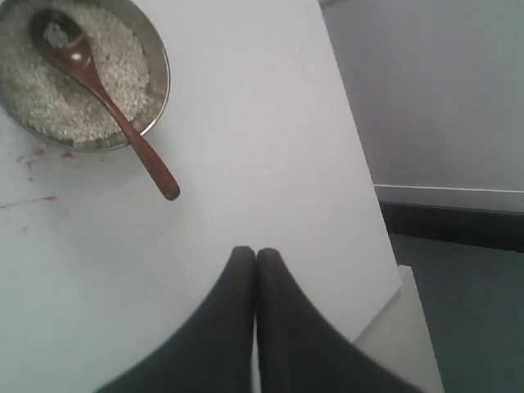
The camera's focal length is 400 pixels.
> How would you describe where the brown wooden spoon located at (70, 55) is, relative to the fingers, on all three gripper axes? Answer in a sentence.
Using the gripper's own axes, the move from the fingertips to the brown wooden spoon located at (70, 55) is 15.6 centimeters to the left, 4.9 centimeters up and 25.5 centimeters forward.
